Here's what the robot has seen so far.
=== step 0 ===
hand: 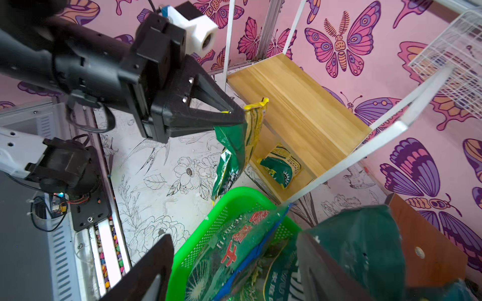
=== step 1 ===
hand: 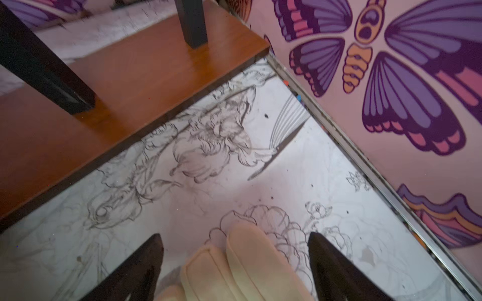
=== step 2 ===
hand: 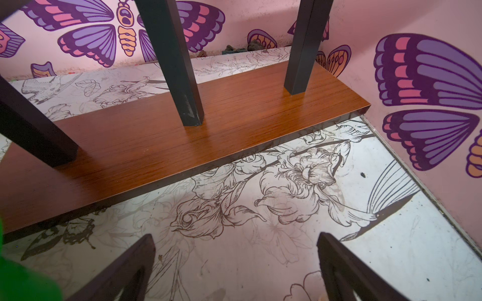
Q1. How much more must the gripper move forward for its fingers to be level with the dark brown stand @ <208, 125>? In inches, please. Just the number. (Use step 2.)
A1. 6.0

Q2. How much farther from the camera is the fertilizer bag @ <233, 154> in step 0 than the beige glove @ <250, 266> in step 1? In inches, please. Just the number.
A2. 2.2

